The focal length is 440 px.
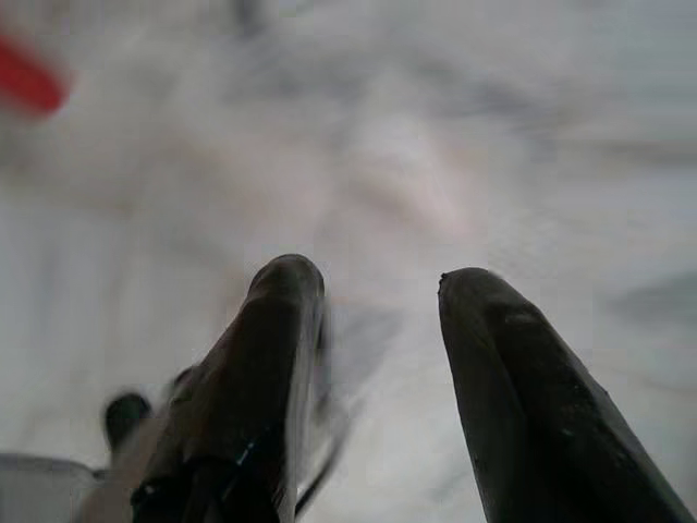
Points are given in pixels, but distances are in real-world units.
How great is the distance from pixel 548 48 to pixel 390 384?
624mm

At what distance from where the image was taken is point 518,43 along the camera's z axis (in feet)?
2.462

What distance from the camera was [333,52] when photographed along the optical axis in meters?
0.713

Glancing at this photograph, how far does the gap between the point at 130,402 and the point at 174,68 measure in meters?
0.566

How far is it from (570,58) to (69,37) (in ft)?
2.867

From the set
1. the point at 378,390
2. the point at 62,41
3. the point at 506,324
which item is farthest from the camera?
the point at 62,41

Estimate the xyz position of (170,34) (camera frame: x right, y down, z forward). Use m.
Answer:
(-0.305, -0.382, 0.753)

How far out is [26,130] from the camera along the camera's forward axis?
2.546ft

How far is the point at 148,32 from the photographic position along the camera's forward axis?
2.488 feet

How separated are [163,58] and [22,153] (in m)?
0.304

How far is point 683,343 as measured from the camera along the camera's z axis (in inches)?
30.64

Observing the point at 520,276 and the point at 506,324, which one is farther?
the point at 520,276

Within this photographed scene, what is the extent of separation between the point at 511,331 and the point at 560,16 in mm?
874

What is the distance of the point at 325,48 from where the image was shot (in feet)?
2.342

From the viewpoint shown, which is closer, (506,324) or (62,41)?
(506,324)

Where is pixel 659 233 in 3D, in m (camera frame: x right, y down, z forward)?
(0.546, -0.041, 0.769)

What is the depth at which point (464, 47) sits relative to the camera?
29.14 inches

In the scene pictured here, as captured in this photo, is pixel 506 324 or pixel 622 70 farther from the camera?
pixel 622 70

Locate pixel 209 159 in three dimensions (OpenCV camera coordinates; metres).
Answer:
(-0.231, -0.163, 0.735)

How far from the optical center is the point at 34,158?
77.5 cm

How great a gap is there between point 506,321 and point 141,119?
2.702 feet

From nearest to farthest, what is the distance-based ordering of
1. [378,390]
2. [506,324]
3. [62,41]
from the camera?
[506,324] → [378,390] → [62,41]

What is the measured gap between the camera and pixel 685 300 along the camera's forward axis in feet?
2.537
